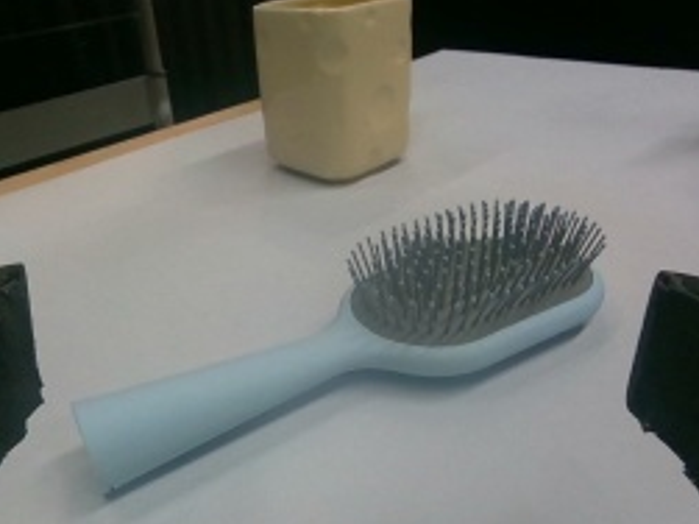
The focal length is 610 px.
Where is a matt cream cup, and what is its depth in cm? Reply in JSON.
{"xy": [332, 82], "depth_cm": 37.0}
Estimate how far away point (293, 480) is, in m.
0.20
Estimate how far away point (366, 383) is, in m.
0.24
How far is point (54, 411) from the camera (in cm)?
24.1
